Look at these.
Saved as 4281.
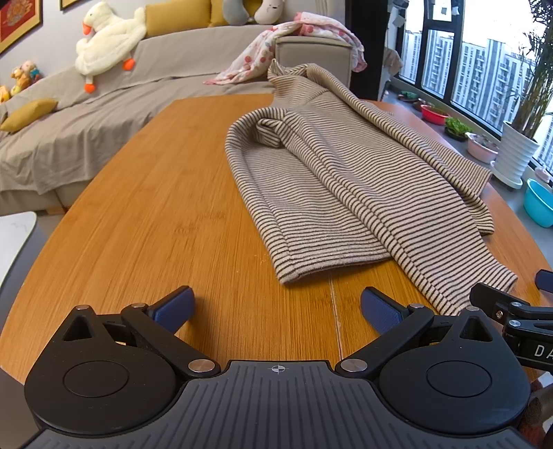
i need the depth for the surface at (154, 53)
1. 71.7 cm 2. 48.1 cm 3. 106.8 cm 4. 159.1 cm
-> 3
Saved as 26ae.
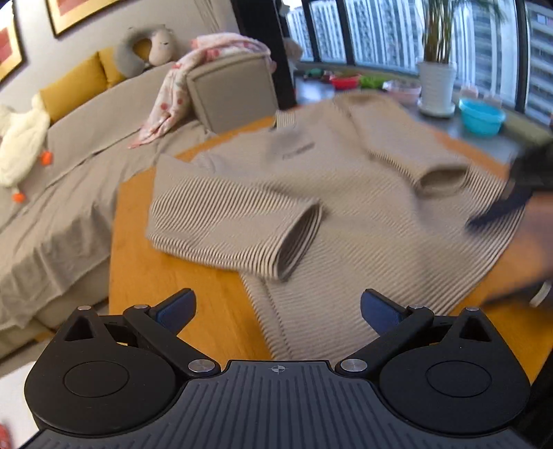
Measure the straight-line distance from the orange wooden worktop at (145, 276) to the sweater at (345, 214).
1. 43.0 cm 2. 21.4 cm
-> 2
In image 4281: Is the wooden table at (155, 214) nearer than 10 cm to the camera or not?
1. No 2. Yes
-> 1
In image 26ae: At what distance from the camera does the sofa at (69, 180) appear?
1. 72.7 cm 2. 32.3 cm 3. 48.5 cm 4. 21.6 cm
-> 1
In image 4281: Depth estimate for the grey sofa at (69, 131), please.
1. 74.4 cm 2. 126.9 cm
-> 1
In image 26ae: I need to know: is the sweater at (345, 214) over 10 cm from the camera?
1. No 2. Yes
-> 2
